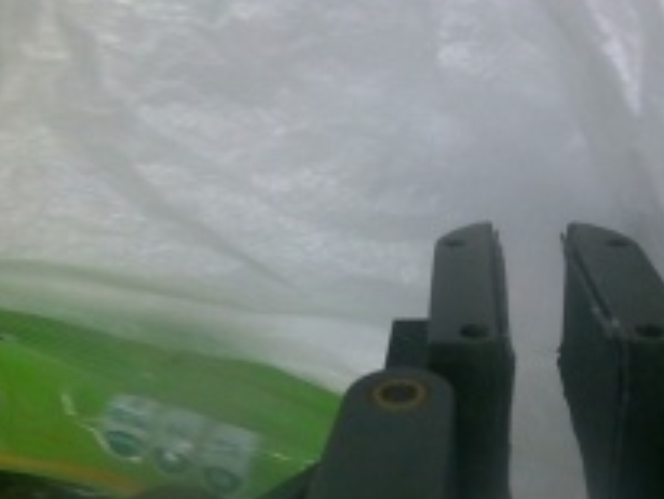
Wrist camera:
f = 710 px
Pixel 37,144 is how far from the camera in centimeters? 17.4 centimetres.
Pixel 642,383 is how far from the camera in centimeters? 6.8 centimetres.
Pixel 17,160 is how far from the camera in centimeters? 17.3 centimetres.
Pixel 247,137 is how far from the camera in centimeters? 16.5 centimetres.
